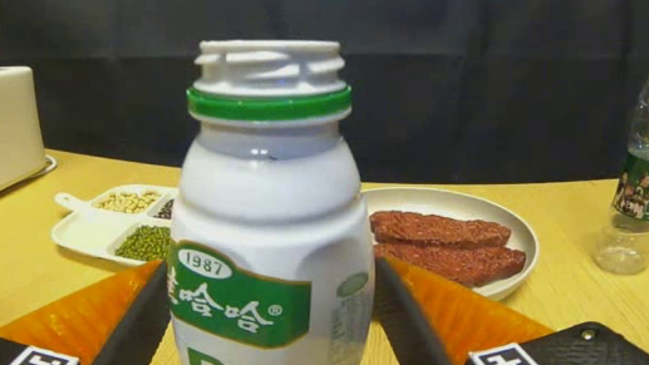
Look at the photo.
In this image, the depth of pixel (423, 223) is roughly 14.9 inches.
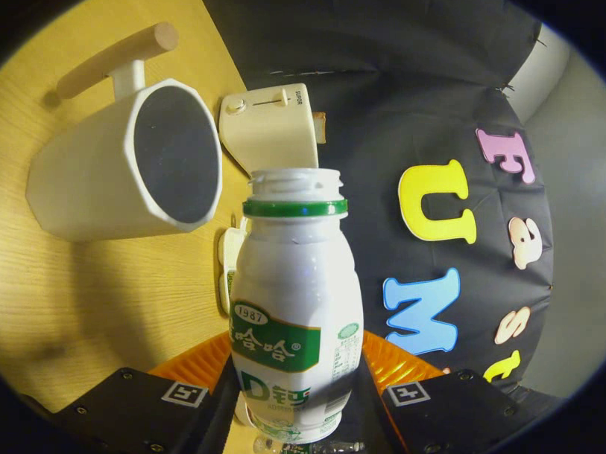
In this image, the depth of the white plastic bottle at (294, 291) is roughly 2.9 inches.
